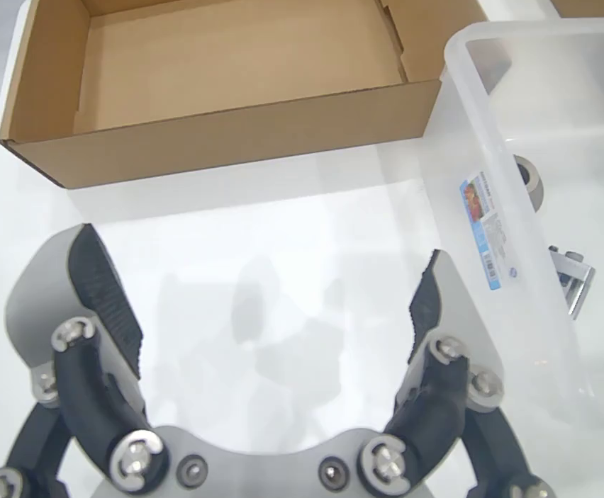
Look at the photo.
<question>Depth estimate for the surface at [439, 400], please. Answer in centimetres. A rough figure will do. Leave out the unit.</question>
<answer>8</answer>
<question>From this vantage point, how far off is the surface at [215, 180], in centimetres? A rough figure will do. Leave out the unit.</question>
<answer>25</answer>
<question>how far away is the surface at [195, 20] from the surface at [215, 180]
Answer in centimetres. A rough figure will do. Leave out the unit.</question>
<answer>18</answer>
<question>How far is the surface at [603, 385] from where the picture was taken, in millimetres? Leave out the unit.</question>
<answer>226</answer>
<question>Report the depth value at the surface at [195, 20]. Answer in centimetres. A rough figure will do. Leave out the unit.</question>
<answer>30</answer>
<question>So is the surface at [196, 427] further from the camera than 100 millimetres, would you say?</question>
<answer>Yes.</answer>
